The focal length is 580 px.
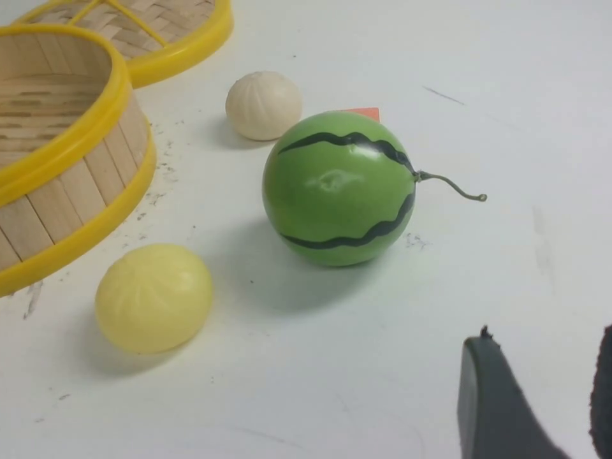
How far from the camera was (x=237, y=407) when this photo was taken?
25.1cm

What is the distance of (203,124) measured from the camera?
1.414 ft

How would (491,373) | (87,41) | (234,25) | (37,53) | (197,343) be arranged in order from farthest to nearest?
(234,25) → (37,53) → (87,41) → (197,343) → (491,373)

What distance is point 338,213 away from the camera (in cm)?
25.6

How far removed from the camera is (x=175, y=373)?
268 millimetres

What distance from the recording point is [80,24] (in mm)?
505

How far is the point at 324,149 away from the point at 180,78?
27.3 centimetres

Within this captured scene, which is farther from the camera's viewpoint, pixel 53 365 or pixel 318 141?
pixel 53 365

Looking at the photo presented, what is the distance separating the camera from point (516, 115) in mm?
389

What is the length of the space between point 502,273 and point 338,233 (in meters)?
0.09

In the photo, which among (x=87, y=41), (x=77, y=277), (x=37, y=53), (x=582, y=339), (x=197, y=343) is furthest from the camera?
(x=37, y=53)

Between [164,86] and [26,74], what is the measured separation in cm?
10.1

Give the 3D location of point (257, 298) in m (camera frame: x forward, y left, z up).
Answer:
(0.296, 0.025, -0.035)

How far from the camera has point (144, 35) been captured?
0.50 m

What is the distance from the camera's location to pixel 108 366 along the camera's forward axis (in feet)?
0.91

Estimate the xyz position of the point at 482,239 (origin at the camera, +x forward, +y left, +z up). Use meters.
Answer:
(0.307, -0.095, -0.005)

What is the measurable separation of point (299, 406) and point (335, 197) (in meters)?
0.09

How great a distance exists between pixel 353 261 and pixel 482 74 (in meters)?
0.23

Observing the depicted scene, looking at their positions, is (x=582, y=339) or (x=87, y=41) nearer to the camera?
(x=582, y=339)

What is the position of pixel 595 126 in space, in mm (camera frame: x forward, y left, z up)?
(368, -185, 66)

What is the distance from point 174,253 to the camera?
0.28m

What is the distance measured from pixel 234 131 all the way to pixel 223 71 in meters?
0.10

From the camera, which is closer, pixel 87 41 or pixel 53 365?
pixel 53 365
